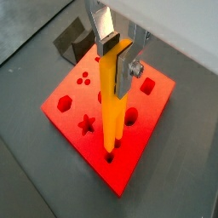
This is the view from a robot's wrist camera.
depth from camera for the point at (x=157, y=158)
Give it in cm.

Roughly 29.6 cm from the viewpoint.

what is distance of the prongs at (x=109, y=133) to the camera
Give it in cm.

Estimated at 19.0 cm.

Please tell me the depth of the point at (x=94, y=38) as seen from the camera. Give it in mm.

I'd estimate 416 mm.

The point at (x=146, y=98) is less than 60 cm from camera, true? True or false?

True.

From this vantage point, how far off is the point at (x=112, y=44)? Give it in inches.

Somewhere near 5.0 in.

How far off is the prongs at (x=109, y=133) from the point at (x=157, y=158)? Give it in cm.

I'd say 16.2 cm.

